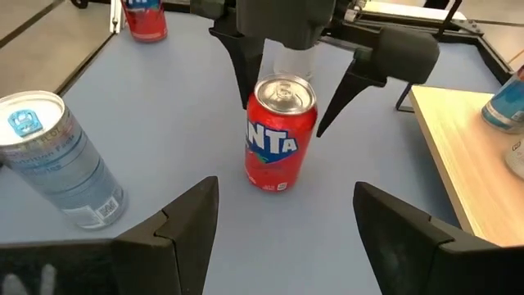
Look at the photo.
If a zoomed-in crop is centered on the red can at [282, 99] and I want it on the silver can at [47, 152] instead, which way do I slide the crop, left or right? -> Left
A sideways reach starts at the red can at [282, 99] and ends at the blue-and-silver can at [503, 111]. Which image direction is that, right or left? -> Right
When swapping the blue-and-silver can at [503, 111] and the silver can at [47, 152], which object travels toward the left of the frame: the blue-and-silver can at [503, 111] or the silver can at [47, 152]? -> The blue-and-silver can
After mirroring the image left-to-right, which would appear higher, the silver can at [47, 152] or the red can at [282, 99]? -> The red can
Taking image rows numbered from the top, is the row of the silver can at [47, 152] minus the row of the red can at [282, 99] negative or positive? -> Positive
